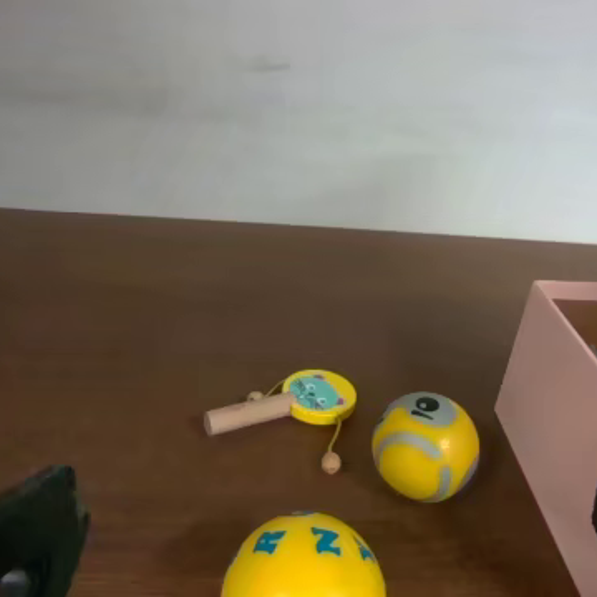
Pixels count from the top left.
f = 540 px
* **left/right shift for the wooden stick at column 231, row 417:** left: 3 in
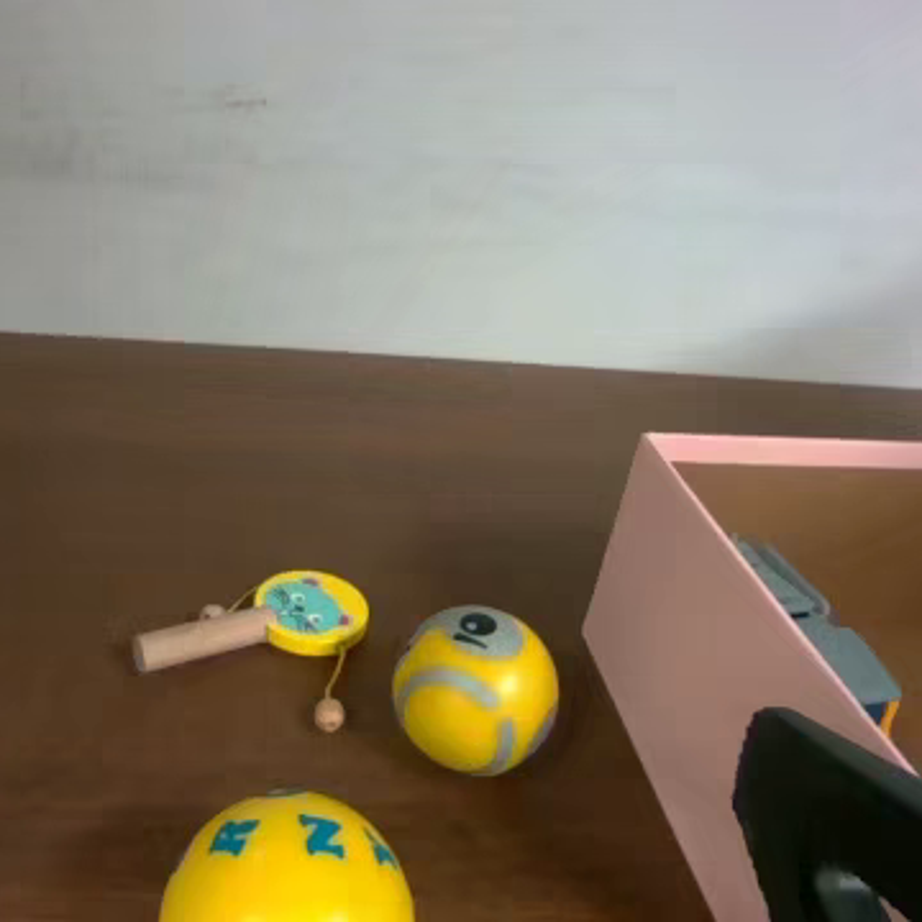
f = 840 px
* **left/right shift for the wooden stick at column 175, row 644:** left: 3 in
